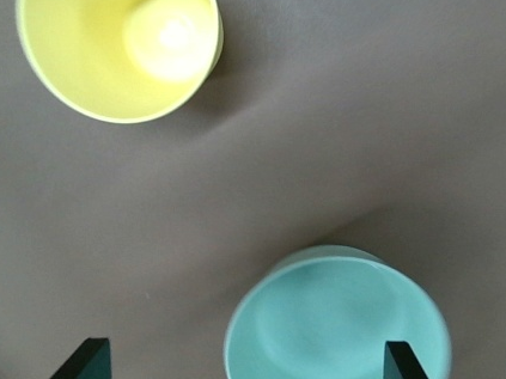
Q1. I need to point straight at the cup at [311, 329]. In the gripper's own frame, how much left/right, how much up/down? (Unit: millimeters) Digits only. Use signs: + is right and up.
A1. 30, -45

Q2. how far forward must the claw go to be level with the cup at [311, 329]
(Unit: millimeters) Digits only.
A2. 120

